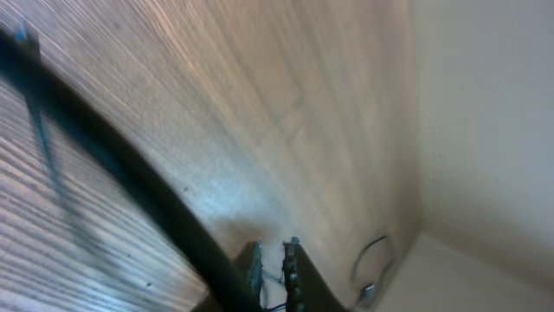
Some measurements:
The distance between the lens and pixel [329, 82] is 0.38 m.
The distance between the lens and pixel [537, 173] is 0.55 m.
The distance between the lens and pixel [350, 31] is 0.38 m.
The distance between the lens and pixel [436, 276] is 0.99 m.
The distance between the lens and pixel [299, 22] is 0.31 m.
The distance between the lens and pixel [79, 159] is 0.21 m.
